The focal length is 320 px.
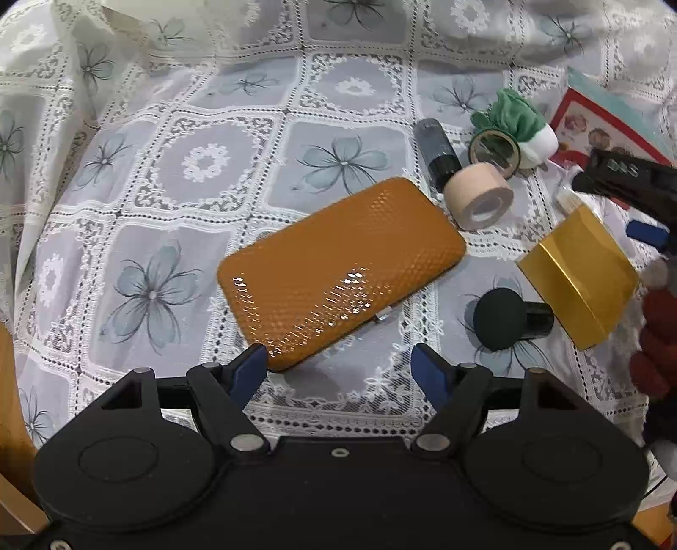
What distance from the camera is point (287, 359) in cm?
16.4

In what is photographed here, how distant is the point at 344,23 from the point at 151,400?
36.4cm

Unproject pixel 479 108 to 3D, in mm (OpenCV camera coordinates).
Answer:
(160, -196, 305)

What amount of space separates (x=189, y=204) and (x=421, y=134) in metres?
0.202

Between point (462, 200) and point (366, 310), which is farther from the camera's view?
point (462, 200)

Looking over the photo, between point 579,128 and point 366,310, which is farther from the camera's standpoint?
point 579,128

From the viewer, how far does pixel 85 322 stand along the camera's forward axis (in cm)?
17.5

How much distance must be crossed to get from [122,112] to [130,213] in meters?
0.183

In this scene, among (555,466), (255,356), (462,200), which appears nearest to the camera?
(555,466)

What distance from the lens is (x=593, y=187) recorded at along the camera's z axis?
149 mm

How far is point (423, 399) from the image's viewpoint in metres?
0.166

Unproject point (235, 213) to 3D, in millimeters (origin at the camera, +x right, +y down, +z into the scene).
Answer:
(-80, -47, 223)

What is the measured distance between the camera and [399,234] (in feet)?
0.646

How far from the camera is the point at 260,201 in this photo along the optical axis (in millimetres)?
227

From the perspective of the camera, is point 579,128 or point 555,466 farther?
point 579,128

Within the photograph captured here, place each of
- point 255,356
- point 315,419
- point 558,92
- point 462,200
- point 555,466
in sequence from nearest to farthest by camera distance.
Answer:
point 555,466
point 255,356
point 315,419
point 462,200
point 558,92

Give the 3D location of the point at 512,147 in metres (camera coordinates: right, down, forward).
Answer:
(0.143, -0.108, 0.220)

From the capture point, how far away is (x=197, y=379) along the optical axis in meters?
0.086

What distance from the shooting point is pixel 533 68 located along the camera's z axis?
0.861 feet

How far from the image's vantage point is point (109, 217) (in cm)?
21.1

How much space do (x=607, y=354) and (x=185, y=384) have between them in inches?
10.85

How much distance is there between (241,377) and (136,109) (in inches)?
13.87

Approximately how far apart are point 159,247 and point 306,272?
0.389ft
